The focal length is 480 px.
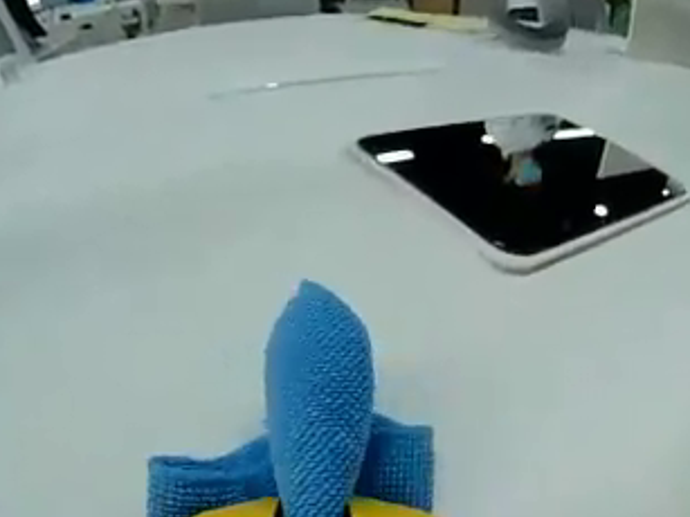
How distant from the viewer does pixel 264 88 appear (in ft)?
1.51

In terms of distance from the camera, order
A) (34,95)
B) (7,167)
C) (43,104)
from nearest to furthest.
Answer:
(7,167)
(43,104)
(34,95)

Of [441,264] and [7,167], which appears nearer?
[441,264]

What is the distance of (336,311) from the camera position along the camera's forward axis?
129 mm

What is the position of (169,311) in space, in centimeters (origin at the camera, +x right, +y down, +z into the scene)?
(-7.3, 2.2, 18.8)

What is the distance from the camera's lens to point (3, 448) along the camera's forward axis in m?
0.12

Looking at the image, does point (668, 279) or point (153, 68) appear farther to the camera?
point (153, 68)

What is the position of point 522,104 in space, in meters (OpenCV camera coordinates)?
(0.185, -0.160, 0.451)

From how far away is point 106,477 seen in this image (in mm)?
123

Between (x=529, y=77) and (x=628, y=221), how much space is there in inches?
15.19

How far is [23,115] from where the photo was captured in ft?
1.50

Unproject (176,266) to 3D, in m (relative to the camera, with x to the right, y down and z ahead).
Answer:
(-0.079, 0.003, 0.214)

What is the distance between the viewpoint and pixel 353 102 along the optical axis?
423 millimetres

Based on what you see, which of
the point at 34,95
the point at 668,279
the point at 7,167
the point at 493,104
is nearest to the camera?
the point at 668,279

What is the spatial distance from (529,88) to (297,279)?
443mm

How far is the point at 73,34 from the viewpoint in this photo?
1987 millimetres

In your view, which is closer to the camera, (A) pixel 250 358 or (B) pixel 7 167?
(A) pixel 250 358

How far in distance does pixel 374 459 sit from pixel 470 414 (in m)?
0.04

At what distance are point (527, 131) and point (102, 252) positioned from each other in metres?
0.33

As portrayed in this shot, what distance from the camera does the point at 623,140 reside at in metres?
0.40

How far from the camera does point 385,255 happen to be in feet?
0.74

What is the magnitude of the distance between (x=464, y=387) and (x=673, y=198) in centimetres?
25.7

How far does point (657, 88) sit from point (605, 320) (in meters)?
0.74
